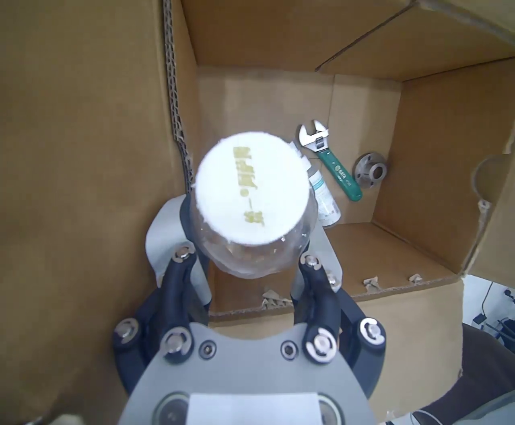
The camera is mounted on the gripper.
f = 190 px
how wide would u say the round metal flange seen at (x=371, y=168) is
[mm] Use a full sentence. The width across the round metal flange seen at (x=371, y=168) works out to 59 millimetres.
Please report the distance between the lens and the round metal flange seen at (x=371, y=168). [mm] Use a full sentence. The round metal flange seen at (x=371, y=168) has a depth from the camera of 296 millimetres.
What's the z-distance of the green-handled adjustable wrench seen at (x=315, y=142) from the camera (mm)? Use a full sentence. The green-handled adjustable wrench seen at (x=315, y=142) has a depth from the camera of 278 millimetres.
